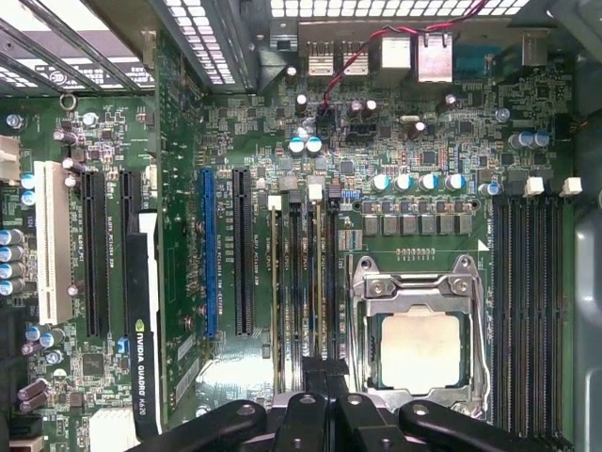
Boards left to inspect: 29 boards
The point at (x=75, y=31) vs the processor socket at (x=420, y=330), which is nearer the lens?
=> The point at (x=75, y=31)
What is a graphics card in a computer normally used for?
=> It is normally used for processing and outputting images to a display.
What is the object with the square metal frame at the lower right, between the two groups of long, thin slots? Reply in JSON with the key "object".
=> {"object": "processor socket"}
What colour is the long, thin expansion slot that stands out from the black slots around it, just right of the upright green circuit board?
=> The slot is blue.
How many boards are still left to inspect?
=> There are 29 boards left to inspect.
